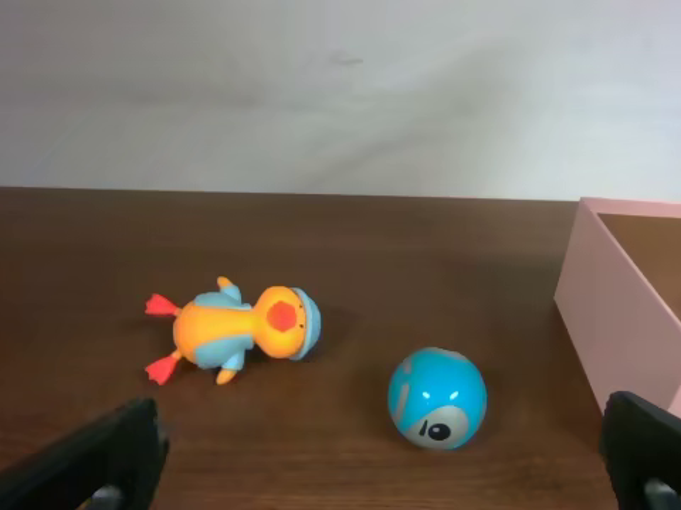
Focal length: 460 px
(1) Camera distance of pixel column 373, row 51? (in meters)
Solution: 0.534m.
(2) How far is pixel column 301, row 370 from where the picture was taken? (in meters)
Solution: 0.344m.
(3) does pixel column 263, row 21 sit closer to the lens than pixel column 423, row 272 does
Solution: No.
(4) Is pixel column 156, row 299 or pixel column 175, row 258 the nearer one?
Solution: Pixel column 156, row 299.
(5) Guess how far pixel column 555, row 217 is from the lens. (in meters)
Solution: 0.558m.
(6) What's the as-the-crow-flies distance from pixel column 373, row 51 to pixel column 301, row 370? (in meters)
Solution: 0.380m.
